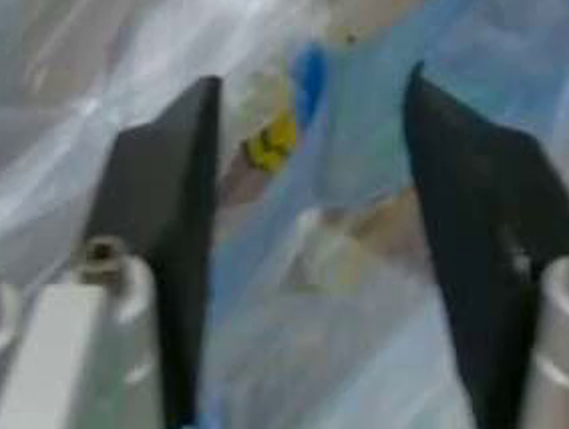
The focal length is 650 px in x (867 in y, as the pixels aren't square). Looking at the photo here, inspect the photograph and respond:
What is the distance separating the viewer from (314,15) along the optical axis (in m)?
0.206

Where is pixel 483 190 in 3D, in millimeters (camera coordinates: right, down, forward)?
(31, -3, 102)

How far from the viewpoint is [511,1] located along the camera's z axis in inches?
6.60

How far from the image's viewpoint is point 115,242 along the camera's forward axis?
92mm

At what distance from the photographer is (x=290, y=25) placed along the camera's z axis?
20.1 cm

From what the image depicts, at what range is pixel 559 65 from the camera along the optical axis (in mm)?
169

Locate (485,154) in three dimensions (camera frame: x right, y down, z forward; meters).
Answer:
(0.033, -0.008, 0.109)

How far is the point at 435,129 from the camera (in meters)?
0.121

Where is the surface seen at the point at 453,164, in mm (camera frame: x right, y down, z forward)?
(29, -7, 112)

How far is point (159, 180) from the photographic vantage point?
103 millimetres

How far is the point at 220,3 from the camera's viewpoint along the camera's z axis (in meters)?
0.192

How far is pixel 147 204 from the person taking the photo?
0.099 m
